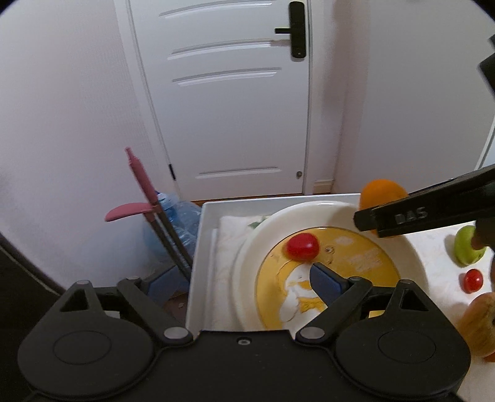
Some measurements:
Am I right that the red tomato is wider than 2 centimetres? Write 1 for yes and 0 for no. 1
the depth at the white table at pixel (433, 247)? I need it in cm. The camera sees the white table at a depth of 23.8 centimetres.
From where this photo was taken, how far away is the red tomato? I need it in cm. Measured from the camera, the red tomato is 23.0 centimetres away.
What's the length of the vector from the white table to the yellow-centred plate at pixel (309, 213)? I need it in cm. The straight-line distance between the white table and the yellow-centred plate is 19.3 centimetres.
